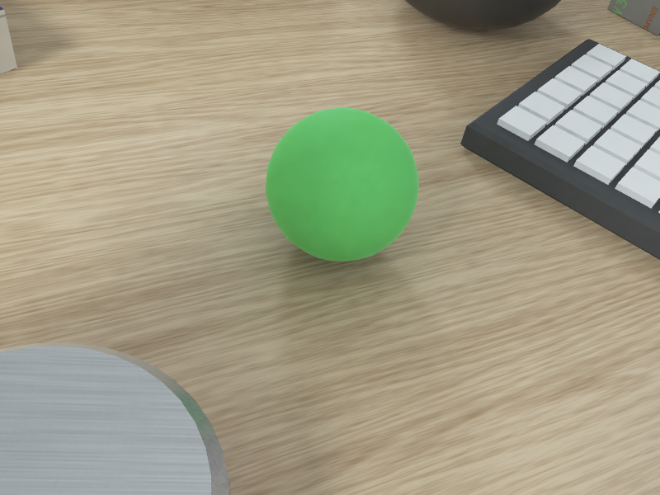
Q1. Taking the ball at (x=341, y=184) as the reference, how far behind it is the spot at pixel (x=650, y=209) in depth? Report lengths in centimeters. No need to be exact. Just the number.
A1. 6

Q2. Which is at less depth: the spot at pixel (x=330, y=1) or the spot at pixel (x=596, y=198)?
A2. spot at pixel (x=596, y=198)

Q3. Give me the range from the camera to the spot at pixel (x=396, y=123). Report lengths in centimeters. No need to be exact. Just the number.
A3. 31

